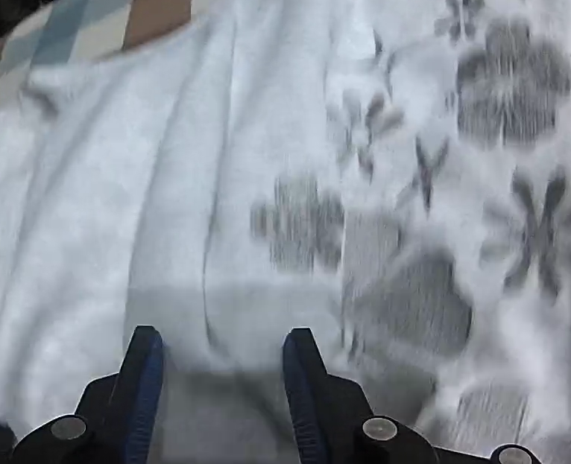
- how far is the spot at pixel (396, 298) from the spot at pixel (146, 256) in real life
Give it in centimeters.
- About 10.1 cm.
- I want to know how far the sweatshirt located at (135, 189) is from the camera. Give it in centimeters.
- About 20.9 cm.
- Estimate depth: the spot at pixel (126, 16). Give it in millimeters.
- About 350 mm.
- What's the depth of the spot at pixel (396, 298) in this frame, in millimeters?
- About 158 mm.
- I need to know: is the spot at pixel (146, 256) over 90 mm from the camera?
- Yep.
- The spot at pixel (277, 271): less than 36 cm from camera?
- Yep.
